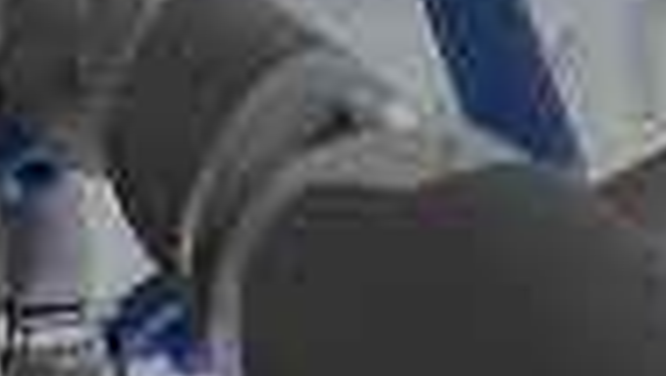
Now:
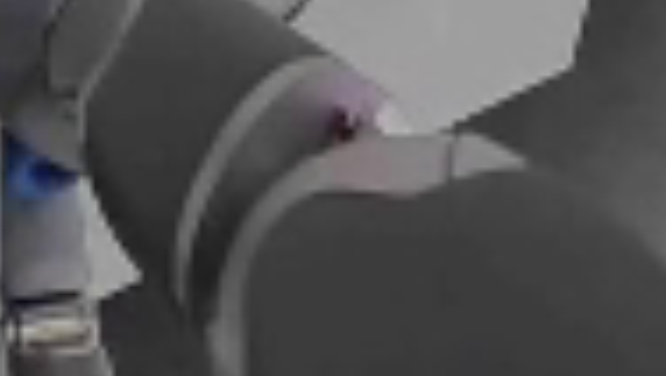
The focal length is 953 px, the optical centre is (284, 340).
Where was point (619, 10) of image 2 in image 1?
out of view
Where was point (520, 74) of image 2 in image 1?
out of view
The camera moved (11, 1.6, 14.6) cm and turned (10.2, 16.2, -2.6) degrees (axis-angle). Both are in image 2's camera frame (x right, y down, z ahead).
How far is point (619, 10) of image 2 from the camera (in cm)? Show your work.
Same point in image 1: out of view, so can't triangulate
Depth ~ 25.4 cm
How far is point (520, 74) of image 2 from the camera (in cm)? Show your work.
Same point in image 1: out of view, so can't triangulate
Depth ~ 25.3 cm
